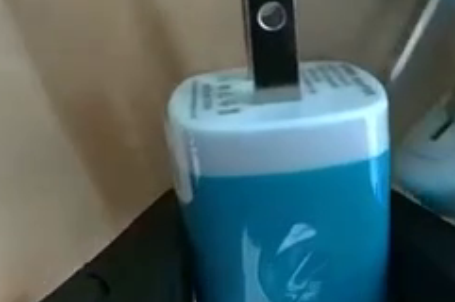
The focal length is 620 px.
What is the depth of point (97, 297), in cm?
6.7
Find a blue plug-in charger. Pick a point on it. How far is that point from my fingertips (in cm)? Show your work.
Where the fingertips would meet: pixel (295, 225), depth ≈ 10.9 cm
Blue plug-in charger: pixel (274, 123), depth ≈ 7.5 cm
Forward = object depth - fingertip depth = 7.5 - 10.9 = -3.4 cm
Right of the fingertips ≈ -0.6 cm
Down from the fingertips ≈ -1.8 cm
Straight-line distance = √(forward² + right² + down²) = √((-3.4)² + (-0.6)² + (-1.8)²) = 3.9 cm
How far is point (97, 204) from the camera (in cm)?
11.2
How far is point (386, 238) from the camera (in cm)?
8.3
